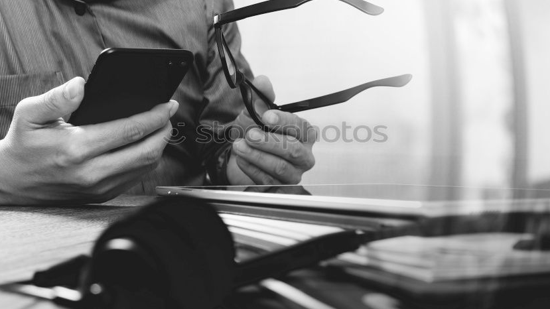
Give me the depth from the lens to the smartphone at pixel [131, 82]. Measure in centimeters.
roughly 51.8 cm
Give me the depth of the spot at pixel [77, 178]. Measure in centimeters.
roughly 52.8 cm
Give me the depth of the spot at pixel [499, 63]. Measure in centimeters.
roughly 41.3 cm
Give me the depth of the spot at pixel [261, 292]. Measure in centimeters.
roughly 25.7 cm
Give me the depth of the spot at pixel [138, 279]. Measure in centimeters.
roughly 23.7 cm
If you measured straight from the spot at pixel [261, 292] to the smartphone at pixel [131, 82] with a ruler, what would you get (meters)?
roughly 0.312 m
